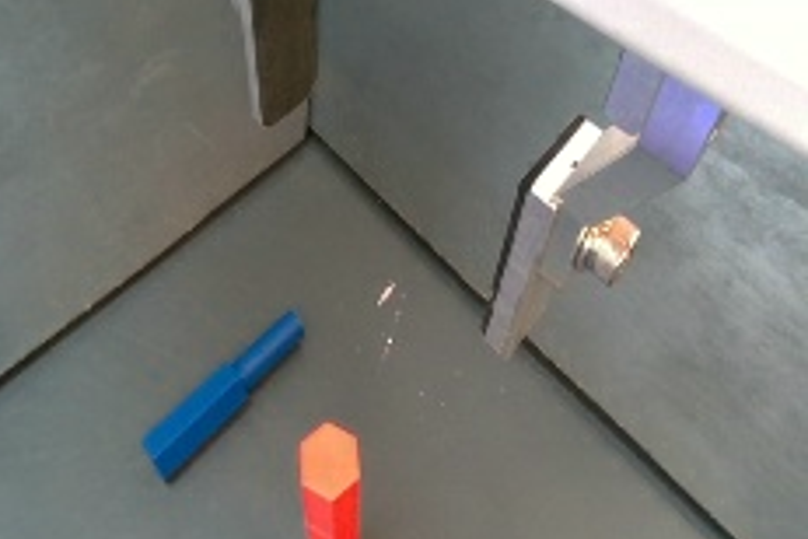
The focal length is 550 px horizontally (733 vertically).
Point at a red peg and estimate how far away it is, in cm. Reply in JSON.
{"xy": [330, 456], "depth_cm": 19.2}
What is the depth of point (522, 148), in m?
0.333
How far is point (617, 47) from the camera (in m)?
0.307
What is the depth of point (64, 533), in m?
0.279
